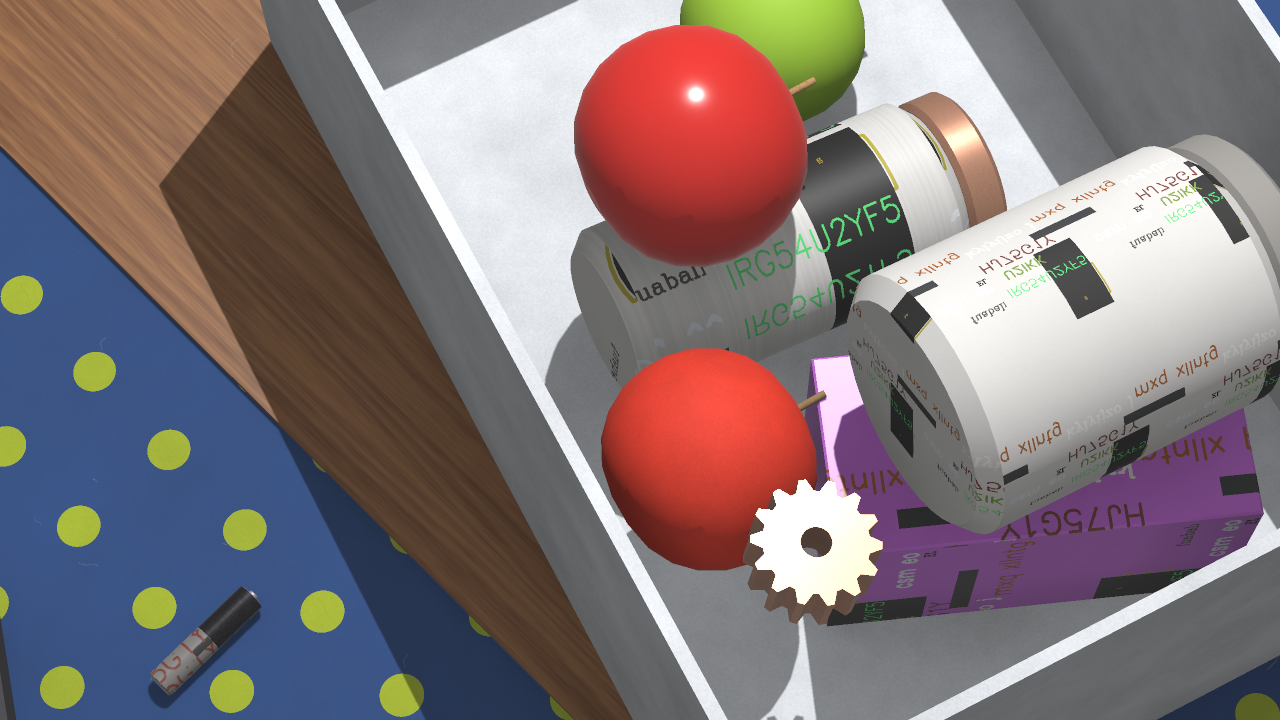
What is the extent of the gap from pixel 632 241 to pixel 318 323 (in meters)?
0.160

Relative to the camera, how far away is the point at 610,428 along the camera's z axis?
973 mm

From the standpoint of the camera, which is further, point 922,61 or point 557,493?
point 922,61

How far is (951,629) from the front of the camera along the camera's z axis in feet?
3.408

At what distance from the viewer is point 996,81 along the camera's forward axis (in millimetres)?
1118

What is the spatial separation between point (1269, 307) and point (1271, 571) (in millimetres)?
81

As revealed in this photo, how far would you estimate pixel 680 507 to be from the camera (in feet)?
3.130

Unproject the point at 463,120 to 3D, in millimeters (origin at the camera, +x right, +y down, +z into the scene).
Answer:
(-66, -89, 1115)

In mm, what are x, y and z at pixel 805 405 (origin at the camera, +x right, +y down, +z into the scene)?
(54, 15, 986)

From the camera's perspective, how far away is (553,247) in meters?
1.095

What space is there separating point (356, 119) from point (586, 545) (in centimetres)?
16.7

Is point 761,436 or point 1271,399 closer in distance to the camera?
point 761,436

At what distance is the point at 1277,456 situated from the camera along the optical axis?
41.78 inches

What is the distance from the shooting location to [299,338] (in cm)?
108.6

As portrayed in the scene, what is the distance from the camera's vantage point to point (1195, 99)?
3.313ft

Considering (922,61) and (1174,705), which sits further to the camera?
(922,61)

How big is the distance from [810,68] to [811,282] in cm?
8.5
